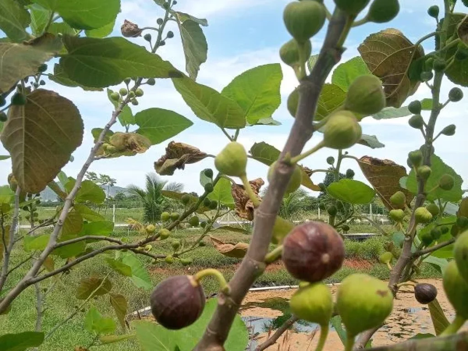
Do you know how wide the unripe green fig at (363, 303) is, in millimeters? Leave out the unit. 41
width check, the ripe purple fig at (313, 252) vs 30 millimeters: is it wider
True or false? True
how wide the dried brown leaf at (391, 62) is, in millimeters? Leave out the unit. 113
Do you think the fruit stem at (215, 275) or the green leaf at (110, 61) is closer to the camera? fruit stem
